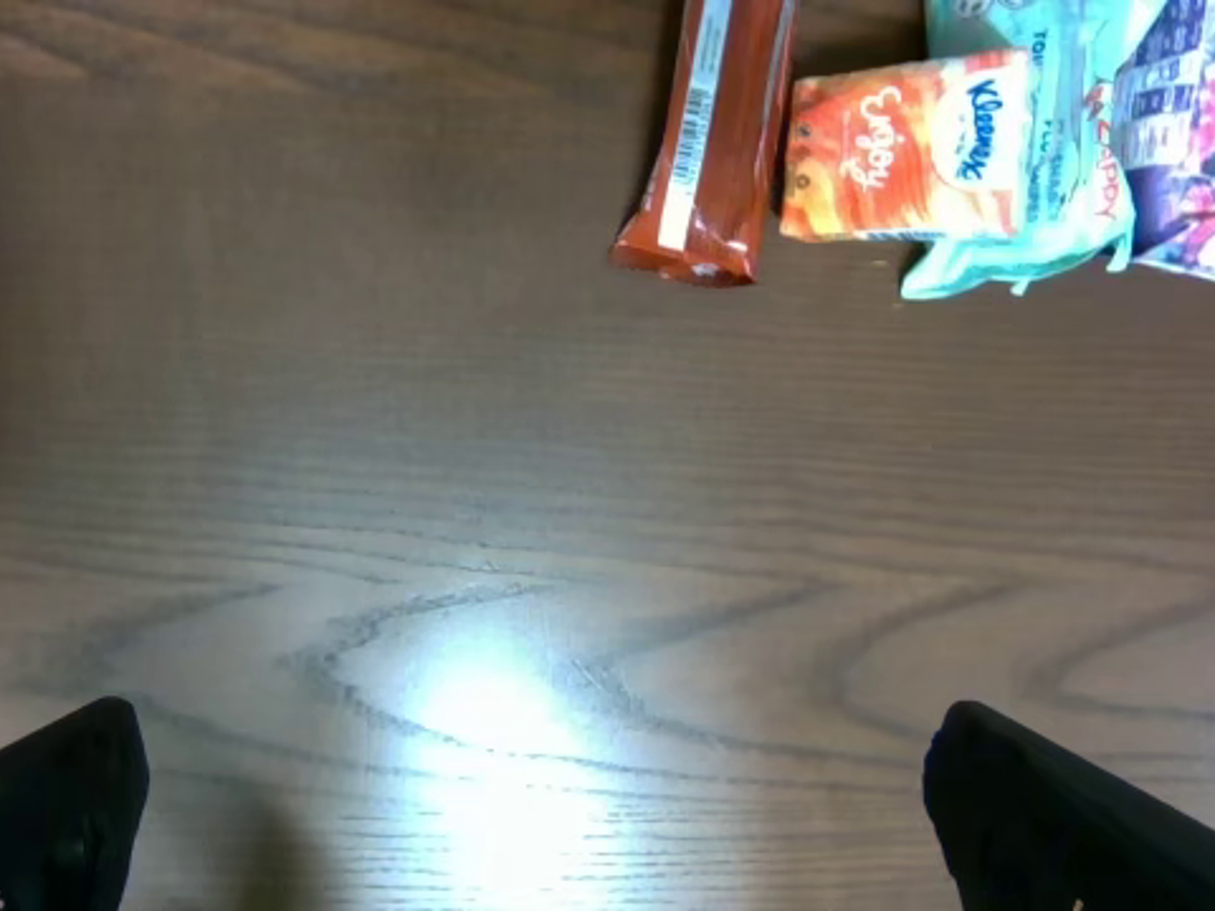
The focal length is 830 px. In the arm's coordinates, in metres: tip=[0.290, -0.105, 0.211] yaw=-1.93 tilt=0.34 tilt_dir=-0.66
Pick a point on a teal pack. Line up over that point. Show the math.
Teal pack: at (1074, 61)
Going straight down, the gripper lands at: (471, 467)
Gap right in the image ≈ 0.189 m
Gap up in the image ≈ 0.136 m
Image right, in the arm's axes = (cos(yaw), sin(yaw)) = (cos(-1.93), sin(-1.93)) = (-0.352, -0.936)
Image up, in the arm's axes = (-sin(yaw), cos(yaw)) = (0.936, -0.352)
Move = gap right × image right + gap up × image up = 0.189 × (-0.352, -0.936) + 0.136 × (0.936, -0.352) = (0.061, -0.225) m
Goal = tip + move = (0.290, -0.105) + (0.061, -0.225) = (0.351, -0.330) m
Length of the move = √(0.061² + (-0.225)²) = 0.233 m
Already lined up (within 0.02 m)? 0.233 ≥ 0.02, so no
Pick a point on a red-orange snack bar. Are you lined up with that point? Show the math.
Red-orange snack bar: at (692, 236)
Going straight down, the gripper lands at: (471, 467)
Gap right in the image ≈ 0.075 m
Gap up in the image ≈ 0.084 m
Image right, in the arm's axes = (cos(yaw), sin(yaw)) = (cos(-1.93), sin(-1.93)) = (-0.352, -0.936)
Image up, in the arm's axes = (-sin(yaw), cos(yaw)) = (0.936, -0.352)
Move = gap right × image right + gap up × image up = 0.075 × (-0.352, -0.936) + 0.084 × (0.936, -0.352) = (0.052, -0.100) m
Goal = tip + move = (0.290, -0.105) + (0.052, -0.100) = (0.342, -0.205) m
Length of the move = √(0.052² + (-0.100)²) = 0.113 m
Lined up (within 0.02 m)? 0.113 ≥ 0.02, so no
